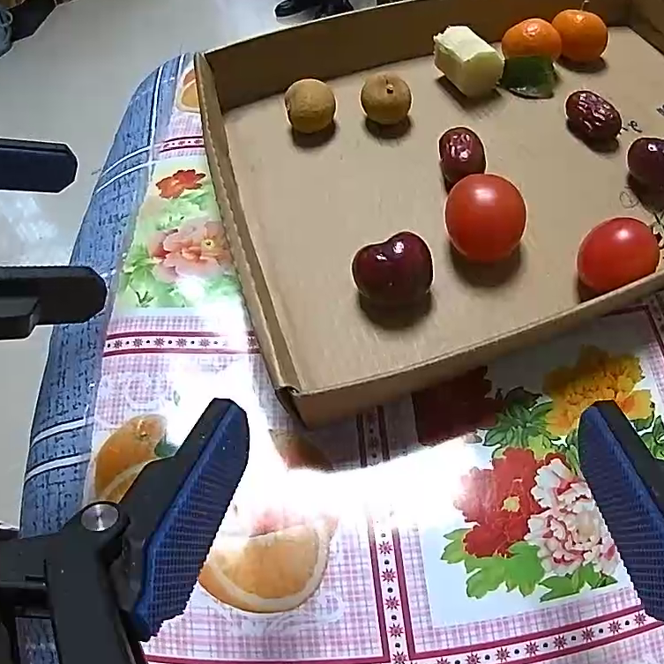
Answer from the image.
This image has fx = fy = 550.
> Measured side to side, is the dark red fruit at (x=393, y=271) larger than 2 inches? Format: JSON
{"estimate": false}
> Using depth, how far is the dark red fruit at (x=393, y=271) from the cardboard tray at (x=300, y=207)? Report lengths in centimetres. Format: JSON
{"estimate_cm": 7.0}
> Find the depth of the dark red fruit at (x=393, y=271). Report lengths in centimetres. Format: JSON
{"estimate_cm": 19.7}
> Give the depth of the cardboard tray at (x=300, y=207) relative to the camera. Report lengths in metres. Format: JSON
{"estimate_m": 0.244}
